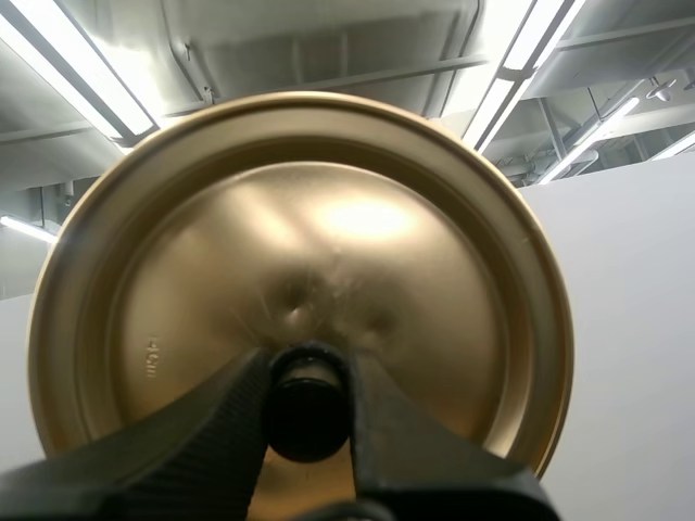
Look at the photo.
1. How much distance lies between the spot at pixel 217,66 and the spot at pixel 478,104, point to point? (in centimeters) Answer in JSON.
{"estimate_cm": 162}
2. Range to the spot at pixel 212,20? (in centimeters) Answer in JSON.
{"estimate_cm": 175}
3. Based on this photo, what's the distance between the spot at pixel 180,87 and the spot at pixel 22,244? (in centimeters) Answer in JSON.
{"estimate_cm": 211}
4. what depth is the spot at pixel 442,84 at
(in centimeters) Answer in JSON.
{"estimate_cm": 245}
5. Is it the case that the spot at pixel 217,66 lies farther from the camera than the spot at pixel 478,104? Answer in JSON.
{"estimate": false}
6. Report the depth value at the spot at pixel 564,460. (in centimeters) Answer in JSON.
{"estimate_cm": 38}
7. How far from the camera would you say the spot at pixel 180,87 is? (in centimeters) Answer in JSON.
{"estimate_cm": 206}
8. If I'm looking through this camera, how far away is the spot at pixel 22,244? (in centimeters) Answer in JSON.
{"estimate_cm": 315}
